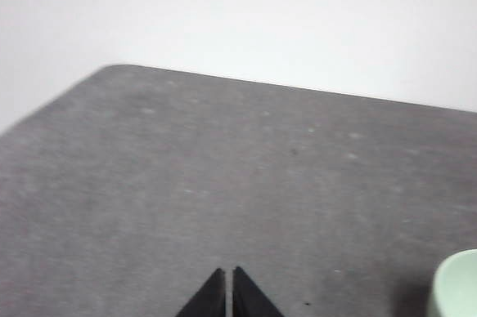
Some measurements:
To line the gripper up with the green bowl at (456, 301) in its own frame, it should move 151 mm right and 86 mm down.
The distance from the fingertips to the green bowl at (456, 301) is 201 mm.
